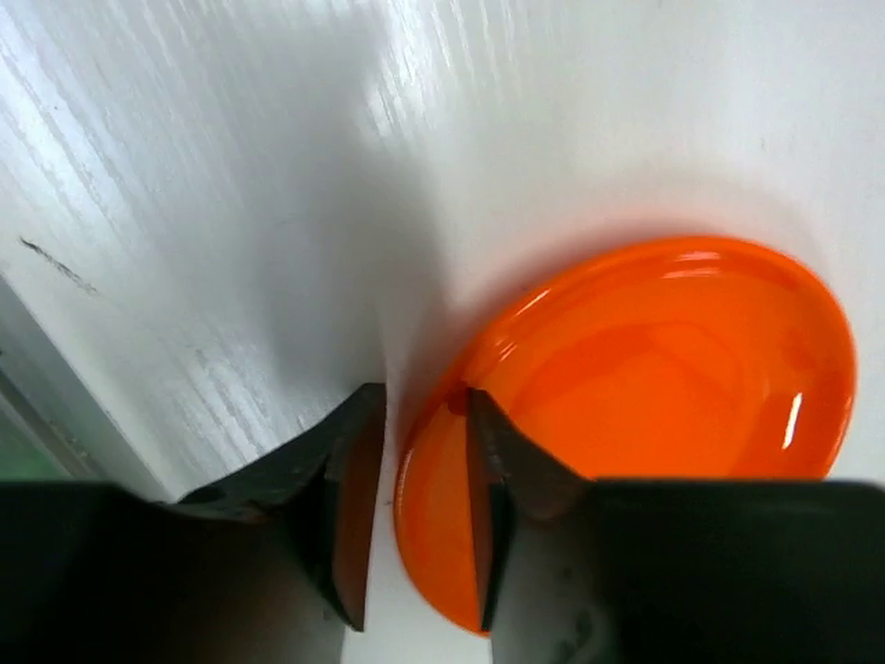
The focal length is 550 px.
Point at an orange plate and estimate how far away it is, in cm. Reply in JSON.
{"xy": [683, 356], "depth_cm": 15.9}
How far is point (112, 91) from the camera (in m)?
0.105
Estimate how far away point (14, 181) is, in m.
0.107
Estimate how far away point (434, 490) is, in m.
0.161
